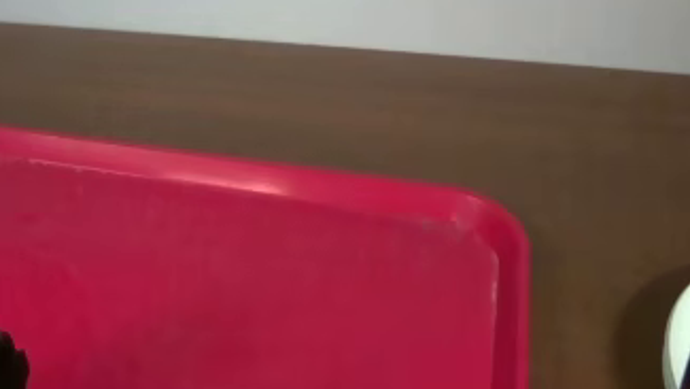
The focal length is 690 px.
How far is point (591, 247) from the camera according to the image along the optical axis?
1.297 ft

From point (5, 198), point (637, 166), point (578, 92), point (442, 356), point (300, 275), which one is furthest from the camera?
point (578, 92)

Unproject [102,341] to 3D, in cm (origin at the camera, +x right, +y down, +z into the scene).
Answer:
(-11.4, 6.8, 33.5)

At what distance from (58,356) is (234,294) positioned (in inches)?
3.38

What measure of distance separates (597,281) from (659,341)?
4.4 cm

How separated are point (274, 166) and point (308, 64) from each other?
0.190 metres

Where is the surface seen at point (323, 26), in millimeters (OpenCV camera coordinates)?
(-19, -155, 624)

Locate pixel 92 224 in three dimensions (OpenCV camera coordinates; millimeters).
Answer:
(-148, 17, 408)

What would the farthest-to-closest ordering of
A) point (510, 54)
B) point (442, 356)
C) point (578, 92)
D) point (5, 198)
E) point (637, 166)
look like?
1. point (510, 54)
2. point (578, 92)
3. point (637, 166)
4. point (5, 198)
5. point (442, 356)

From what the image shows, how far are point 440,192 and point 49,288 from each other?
21.9 centimetres

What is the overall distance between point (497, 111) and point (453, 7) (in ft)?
0.394

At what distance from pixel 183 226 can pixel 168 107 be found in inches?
6.14

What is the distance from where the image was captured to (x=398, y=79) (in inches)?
22.54

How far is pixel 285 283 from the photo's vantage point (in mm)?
368

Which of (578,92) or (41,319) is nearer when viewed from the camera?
(41,319)

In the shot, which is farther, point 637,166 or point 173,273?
point 637,166

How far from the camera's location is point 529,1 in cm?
57.5

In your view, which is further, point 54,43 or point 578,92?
point 54,43

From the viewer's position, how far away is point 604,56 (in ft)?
1.938

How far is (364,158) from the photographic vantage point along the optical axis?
47.3 centimetres

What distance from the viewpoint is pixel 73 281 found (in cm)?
36.7

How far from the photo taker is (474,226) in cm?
40.0

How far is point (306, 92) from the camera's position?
55.3 cm
